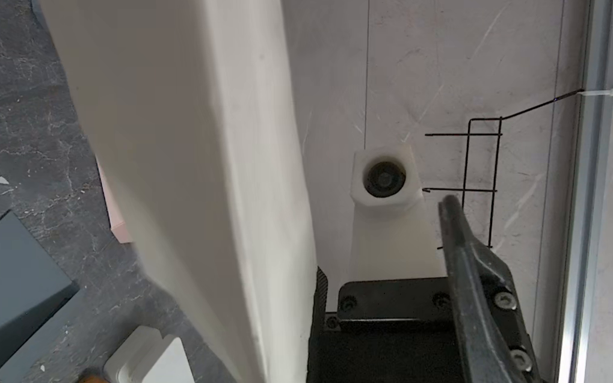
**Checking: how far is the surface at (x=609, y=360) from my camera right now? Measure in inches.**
22.8 inches

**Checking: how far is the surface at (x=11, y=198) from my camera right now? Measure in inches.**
12.1 inches

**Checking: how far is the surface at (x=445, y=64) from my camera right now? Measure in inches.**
24.4 inches

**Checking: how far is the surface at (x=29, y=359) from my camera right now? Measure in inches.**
12.8 inches

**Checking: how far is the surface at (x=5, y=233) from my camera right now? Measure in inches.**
11.9 inches

